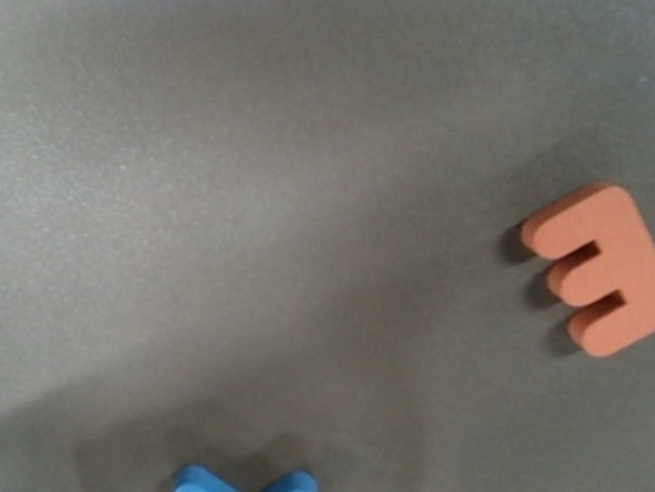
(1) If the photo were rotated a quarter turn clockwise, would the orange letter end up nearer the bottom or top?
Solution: bottom
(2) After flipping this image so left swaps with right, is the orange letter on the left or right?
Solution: left
